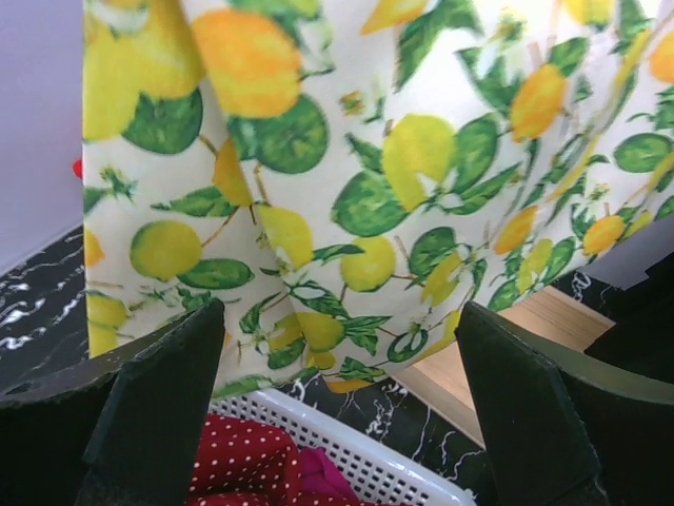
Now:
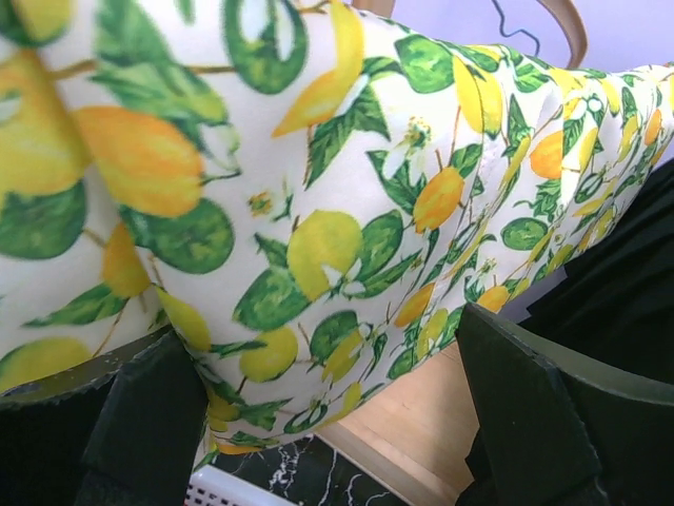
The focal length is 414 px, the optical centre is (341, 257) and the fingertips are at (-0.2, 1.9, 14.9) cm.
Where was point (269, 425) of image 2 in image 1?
[372, 346]
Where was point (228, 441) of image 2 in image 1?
[336, 376]
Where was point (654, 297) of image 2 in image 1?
out of view
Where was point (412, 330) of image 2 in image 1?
[513, 260]
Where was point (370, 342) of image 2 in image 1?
[469, 266]
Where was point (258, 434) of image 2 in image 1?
[364, 360]
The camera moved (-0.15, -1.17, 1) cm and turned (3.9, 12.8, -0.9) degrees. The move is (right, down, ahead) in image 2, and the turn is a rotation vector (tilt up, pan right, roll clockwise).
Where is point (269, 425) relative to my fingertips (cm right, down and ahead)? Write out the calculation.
In image 1: (372, 346)
Lens distortion: small
With the camera's turn undone = (372, 346) rotated by (-3.9, -12.8, 0.9) degrees = (277, 377)
Disparity in y = 377 - 425 = -48 px
Pixels from centre = 377 - 257 = 120 px
Depth = (focal length * move down - pixels from centre * move ahead) / disparity = (414 * (-1.17) - 120 * 1) / (-48) = (-484.38 - 120) / (-48) = -604.38 / (-48) = 12.6 cm
Right of the camera = (x - centre x) * depth / focal length = (269 - 341) * 12.6 / 414 = -2.2 cm
Down from the camera = (y - centre y) * depth / focal length = (425 - 257) * 12.6 / 414 = 5.1 cm
Offset = (right, down, depth) - fingertips = (-2.2, 5.1, 12.6) - (-0.2, 1.9, 14.9) = (-2.0, 3.2, -2.3) cm
Would the fingertips close on that exact spot? maybe
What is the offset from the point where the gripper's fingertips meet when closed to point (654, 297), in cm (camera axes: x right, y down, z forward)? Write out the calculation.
In image 1: out of view, so can't triangulate
Estimated depth ~ 28.0 cm
Right of the camera ~ 21.5 cm
Down from the camera ~ 2.8 cm
Offset = (right, down, depth) - fingertips = (21.5, 2.8, 28.0) - (-0.2, 1.9, 14.9) = (21.7, 0.9, 13.1) cm
Would the fingertips close on that exact spot? no
